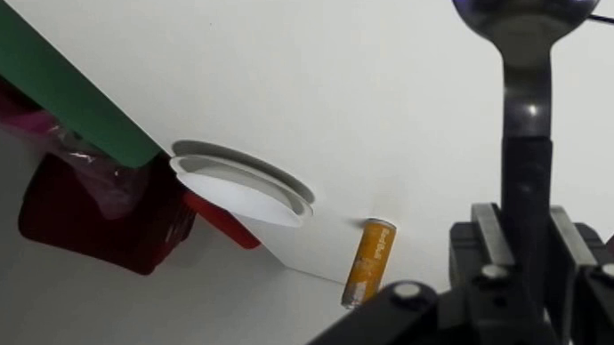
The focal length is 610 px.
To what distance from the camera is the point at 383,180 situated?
0.88 meters

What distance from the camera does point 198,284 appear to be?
1968mm

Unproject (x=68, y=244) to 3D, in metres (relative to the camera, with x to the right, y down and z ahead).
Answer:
(-0.703, 0.214, 1.958)

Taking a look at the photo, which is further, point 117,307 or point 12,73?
point 117,307

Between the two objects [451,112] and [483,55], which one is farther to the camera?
[451,112]

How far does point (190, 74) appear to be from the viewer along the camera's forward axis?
76.3 centimetres

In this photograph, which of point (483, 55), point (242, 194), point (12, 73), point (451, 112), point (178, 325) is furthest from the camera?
point (178, 325)

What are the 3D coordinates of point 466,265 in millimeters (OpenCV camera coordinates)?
(35, 20, 129)

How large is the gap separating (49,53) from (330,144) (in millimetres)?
417

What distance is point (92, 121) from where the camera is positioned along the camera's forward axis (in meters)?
1.07

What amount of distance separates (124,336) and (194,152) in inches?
42.45

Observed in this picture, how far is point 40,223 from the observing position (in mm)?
1984

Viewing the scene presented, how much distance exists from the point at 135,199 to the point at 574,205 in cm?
139.5

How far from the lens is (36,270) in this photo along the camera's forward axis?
6.830 feet

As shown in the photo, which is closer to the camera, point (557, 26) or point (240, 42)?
point (557, 26)

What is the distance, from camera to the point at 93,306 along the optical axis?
2008 mm

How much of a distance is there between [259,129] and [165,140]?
0.28 m

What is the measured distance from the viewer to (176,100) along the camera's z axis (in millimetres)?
873

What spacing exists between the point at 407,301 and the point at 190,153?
3.299 ft

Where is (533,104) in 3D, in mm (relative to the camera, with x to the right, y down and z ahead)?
(57, -17, 146)

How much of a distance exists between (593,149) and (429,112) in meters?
0.17

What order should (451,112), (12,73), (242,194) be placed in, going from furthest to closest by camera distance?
(242,194), (12,73), (451,112)

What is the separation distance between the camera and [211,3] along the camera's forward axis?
1.904 feet
